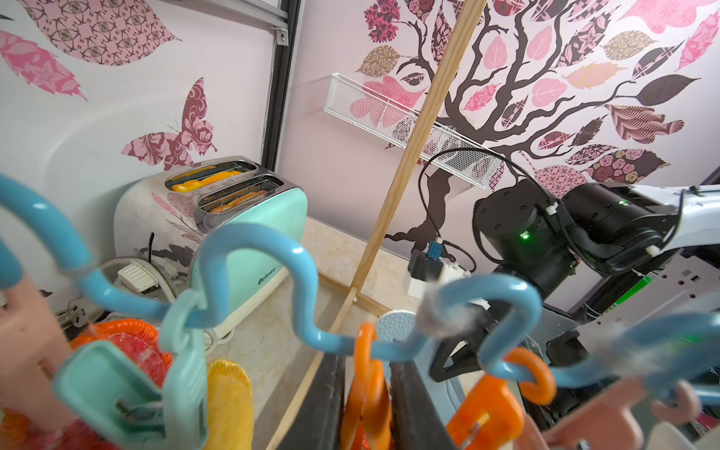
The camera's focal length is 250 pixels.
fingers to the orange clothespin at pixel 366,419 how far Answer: 0.02 m
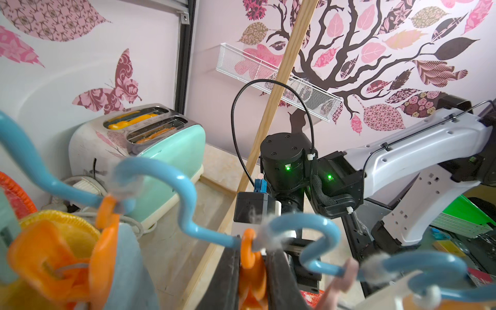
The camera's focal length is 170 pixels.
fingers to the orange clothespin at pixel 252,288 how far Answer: 0.02 m
